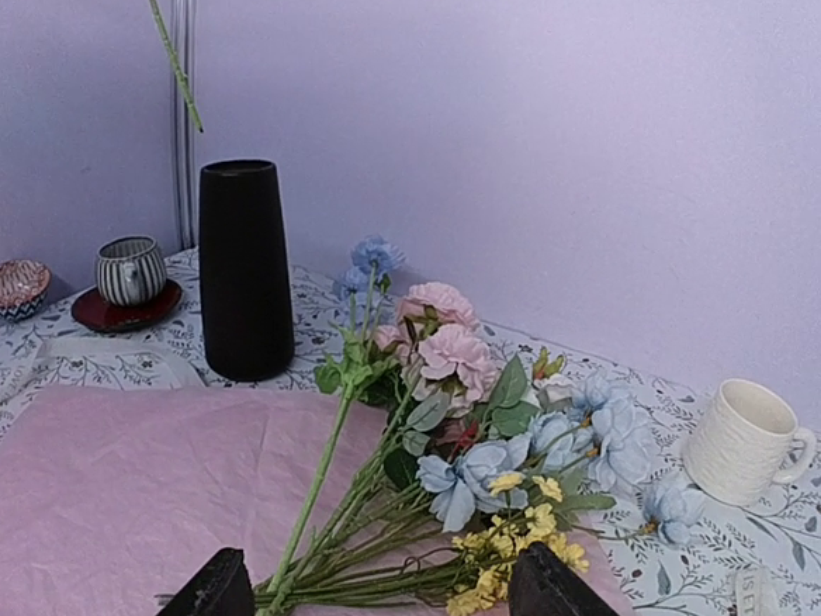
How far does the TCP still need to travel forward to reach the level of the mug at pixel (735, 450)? 18.3 centimetres
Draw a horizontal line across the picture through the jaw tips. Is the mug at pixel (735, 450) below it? no
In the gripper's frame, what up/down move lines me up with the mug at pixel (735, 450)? down: 14.9 centimetres
